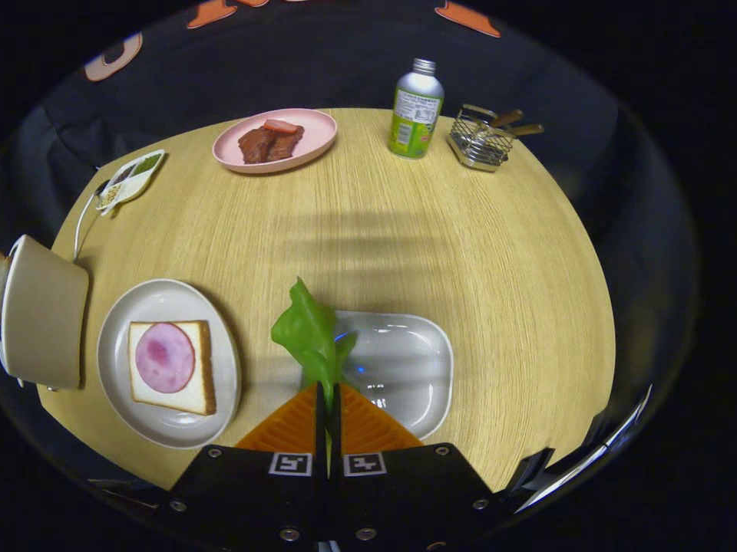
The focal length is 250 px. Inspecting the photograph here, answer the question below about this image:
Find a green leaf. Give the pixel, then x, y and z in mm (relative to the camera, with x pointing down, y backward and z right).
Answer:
[309, 333], at (42, -152, -36)

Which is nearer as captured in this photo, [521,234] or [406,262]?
[406,262]

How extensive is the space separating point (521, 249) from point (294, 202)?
31.0 centimetres

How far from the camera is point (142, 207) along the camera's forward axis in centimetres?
28.5

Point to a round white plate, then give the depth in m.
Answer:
(219,376), 0.189 m

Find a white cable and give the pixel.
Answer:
[80,221]

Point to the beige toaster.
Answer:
(43, 314)

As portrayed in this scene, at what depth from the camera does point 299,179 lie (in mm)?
319

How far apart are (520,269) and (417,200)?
0.170 meters

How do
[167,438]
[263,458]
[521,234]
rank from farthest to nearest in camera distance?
[521,234] > [167,438] > [263,458]

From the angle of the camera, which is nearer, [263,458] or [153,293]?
[263,458]

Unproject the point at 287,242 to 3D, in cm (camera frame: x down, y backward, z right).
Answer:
(-4.4, -27.2, -9.1)

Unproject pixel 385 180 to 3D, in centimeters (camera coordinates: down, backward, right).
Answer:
(-15.3, -32.9, 2.8)

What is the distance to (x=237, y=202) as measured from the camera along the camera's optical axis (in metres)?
0.296

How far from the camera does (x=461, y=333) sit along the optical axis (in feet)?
0.788

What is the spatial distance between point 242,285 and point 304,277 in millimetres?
69

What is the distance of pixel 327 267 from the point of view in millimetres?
262

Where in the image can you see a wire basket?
(480, 139)

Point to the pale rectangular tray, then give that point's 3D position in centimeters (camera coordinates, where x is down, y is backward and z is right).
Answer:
(423, 376), at (10.5, -21.4, 5.4)

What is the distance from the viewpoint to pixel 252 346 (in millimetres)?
217

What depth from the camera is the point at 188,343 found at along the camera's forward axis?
0.599ft

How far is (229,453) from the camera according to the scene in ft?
0.180
